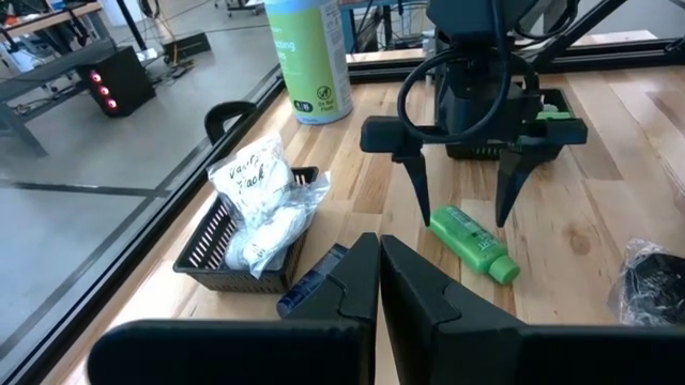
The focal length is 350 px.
(1) If the two were slid sideways, each keeping its distance from the camera, until they overlapped in the picture, which of the green bottle @ (467, 239) or the tall canister would be on top?
Options: the green bottle | the tall canister
Solution: the green bottle
(2) Were this image turned on its side clockwise, would the tall canister be shown below or above the green bottle @ (467, 239)?
Options: below | above
Solution: above
(3) In a horizontally flipped copy of this photo, which side of the green bottle @ (467, 239) would the tall canister be on: right or left?
Options: left | right
Solution: right
(4) In a re-render with exponential distance fog, which would show weaker contrast, the tall canister or the green bottle @ (467, 239)?
Options: the green bottle | the tall canister
Solution: the tall canister
